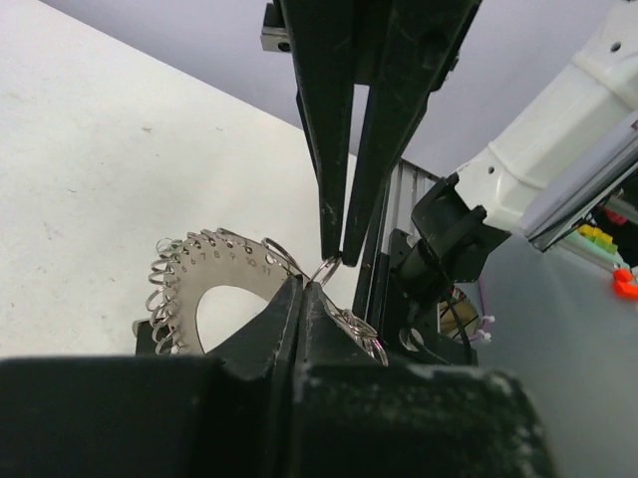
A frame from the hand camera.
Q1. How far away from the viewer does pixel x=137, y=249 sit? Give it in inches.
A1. 14.8 inches

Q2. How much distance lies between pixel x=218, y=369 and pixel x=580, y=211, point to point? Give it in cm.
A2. 75.2 centimetres

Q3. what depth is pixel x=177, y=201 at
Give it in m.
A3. 0.437 metres

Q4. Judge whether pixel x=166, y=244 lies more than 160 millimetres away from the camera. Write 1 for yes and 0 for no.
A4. 1

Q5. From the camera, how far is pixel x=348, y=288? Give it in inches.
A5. 17.8 inches

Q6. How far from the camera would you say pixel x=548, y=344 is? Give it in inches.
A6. 20.7 inches

